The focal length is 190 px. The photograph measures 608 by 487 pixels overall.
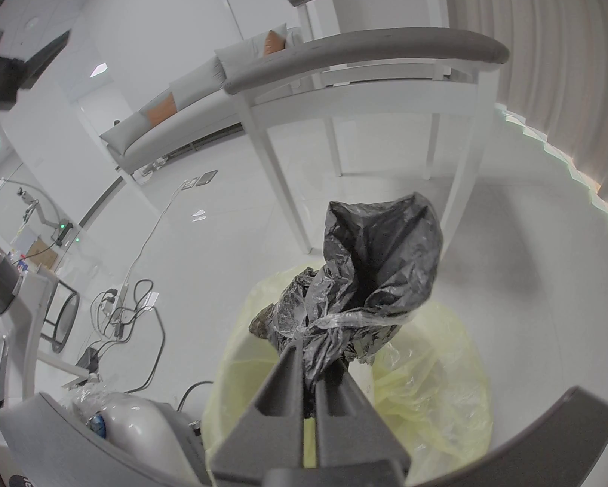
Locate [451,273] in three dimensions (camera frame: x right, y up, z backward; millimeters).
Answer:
(351, -71, -391)

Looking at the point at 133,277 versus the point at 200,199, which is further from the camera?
the point at 200,199

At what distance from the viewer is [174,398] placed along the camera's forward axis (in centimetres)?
37.3

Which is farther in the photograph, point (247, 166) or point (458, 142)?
point (247, 166)

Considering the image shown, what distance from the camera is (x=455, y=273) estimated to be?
38.8cm

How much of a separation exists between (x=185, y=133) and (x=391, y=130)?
67.66 inches

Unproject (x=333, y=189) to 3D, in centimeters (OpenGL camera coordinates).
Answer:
(10.9, 19.9, -69.6)

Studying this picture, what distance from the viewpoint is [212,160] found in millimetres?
1319

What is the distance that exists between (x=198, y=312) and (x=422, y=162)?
0.96m

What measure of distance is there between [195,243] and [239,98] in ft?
2.12

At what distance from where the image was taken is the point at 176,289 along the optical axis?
60.8 cm

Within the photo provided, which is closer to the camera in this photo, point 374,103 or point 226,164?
point 374,103

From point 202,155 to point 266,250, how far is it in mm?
1451

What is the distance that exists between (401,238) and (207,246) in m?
0.75

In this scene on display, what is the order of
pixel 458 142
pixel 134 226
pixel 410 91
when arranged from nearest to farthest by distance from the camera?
pixel 410 91 → pixel 458 142 → pixel 134 226

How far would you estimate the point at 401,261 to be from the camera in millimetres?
69

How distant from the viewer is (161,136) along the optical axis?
1508mm

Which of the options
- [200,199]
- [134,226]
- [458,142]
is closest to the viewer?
[458,142]

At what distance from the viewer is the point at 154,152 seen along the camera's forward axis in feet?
5.39

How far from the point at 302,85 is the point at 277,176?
1215 millimetres

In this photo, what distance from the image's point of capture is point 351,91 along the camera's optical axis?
0.648ft

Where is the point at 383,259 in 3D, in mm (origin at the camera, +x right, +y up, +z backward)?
(31, -6, -73)

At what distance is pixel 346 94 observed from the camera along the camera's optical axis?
0.20m
